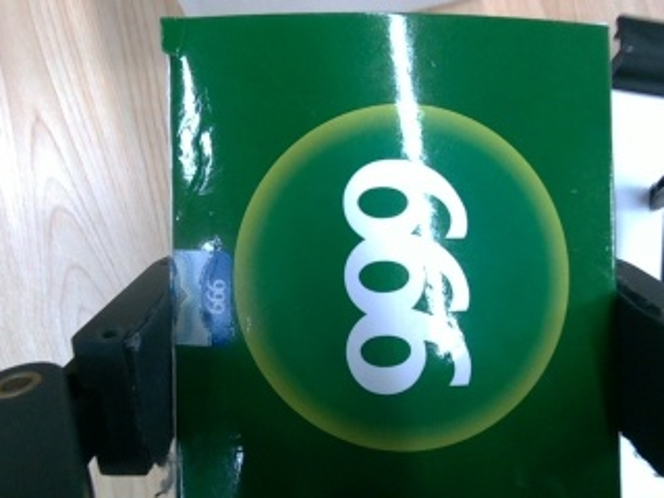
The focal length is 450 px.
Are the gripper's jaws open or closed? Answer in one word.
Open

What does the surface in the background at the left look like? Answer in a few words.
Light wood grain

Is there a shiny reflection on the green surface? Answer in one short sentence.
Yes, bright light is reflecting off the glossy green surface.

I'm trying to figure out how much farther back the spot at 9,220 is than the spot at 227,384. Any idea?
~0.148 m

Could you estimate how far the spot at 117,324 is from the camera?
~0.068 m

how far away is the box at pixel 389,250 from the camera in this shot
~0.076 m

